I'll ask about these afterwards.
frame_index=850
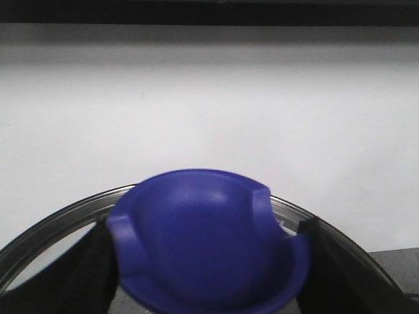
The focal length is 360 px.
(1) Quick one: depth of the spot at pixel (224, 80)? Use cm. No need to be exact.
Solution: roughly 35 cm
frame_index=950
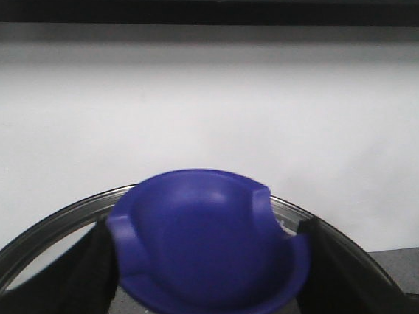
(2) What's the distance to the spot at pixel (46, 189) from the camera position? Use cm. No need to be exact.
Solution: roughly 37 cm
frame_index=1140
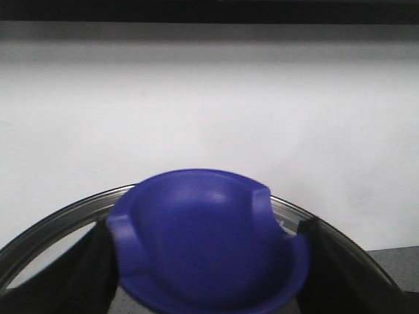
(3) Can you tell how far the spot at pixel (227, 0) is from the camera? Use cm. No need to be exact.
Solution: roughly 25 cm
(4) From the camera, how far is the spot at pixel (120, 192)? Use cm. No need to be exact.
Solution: roughly 19 cm
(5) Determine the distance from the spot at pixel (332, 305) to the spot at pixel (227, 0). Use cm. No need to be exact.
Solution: roughly 22 cm
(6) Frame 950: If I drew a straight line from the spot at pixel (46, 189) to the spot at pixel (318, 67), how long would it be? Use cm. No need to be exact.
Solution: roughly 30 cm
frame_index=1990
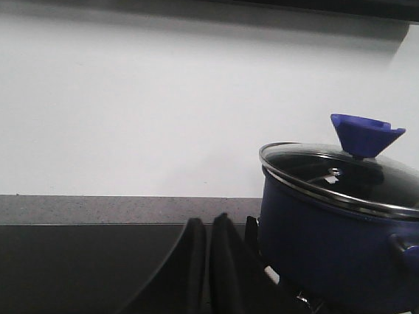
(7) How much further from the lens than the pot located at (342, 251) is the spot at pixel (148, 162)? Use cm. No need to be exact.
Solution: roughly 30 cm
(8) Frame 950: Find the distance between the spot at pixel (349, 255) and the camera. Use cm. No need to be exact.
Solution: roughly 9 cm
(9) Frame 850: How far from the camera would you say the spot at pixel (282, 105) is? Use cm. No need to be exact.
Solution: roughly 37 cm
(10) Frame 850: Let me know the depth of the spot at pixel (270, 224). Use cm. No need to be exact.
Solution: roughly 12 cm
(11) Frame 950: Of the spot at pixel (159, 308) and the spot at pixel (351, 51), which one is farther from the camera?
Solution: the spot at pixel (351, 51)
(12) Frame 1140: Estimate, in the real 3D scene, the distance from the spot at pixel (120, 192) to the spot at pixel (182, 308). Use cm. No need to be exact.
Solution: roughly 11 cm
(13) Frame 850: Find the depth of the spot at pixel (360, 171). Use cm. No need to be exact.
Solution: roughly 43 cm
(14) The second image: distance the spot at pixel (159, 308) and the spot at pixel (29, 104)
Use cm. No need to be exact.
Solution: roughly 29 cm
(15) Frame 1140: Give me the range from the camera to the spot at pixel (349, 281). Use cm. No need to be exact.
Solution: roughly 8 cm
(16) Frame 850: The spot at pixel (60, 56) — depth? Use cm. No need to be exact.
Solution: roughly 31 cm
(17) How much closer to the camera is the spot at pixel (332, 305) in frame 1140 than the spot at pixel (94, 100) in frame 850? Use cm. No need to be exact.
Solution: 25 cm
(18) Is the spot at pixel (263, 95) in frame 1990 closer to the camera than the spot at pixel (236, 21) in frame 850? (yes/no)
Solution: no
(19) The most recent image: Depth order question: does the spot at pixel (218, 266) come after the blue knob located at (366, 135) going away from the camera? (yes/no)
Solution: no
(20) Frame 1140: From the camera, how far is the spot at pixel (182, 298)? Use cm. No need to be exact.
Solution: roughly 10 cm
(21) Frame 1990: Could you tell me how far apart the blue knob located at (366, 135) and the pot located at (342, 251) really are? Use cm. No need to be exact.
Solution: roughly 9 cm
